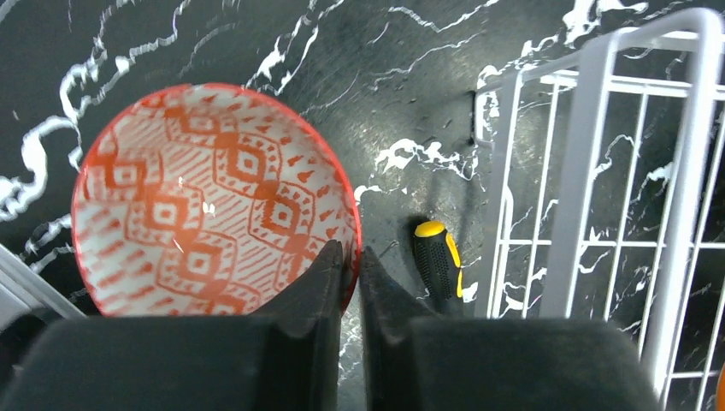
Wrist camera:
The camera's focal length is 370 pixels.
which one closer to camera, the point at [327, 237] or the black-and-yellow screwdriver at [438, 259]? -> The point at [327, 237].
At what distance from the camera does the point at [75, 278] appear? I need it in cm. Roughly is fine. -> 21 cm.
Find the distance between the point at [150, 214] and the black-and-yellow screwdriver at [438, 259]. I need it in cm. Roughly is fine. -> 15 cm.
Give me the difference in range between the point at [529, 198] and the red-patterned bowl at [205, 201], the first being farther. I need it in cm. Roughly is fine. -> 7 cm.
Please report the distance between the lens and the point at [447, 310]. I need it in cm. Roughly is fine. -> 23 cm.
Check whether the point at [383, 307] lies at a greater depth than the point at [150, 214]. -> No.
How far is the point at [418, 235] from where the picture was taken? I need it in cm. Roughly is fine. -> 22 cm.
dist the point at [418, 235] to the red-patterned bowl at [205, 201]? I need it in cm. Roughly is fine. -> 12 cm.
